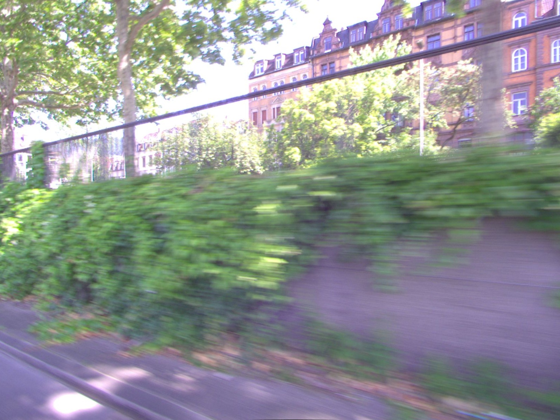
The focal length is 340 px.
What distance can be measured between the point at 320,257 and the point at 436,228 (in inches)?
40.6

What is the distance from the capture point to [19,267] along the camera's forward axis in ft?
18.9

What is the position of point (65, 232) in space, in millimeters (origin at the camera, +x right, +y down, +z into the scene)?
(-2940, 296, 4833)

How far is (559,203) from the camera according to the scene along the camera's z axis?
6.75ft

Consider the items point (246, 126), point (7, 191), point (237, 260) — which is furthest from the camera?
point (7, 191)

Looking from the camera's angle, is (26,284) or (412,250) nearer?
(412,250)

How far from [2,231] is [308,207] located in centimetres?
573

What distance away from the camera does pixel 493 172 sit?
7.24 ft

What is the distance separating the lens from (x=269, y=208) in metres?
3.14

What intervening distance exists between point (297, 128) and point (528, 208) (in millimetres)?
2098

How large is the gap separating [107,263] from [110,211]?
2.05 ft

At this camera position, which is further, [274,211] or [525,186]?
[274,211]

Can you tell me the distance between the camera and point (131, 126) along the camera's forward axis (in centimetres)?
504

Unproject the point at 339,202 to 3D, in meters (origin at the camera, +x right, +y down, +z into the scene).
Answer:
(0.48, -0.05, 2.78)

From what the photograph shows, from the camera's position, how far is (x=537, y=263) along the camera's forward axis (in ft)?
7.39

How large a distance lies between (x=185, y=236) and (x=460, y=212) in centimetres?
227

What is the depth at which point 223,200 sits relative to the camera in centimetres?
324

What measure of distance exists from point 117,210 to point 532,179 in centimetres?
410

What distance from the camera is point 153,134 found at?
4678 millimetres

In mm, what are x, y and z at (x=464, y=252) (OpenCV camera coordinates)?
(1243, 276, 2260)

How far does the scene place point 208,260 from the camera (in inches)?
120

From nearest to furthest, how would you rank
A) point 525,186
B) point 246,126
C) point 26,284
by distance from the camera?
point 525,186 < point 246,126 < point 26,284

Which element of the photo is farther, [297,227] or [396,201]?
[297,227]
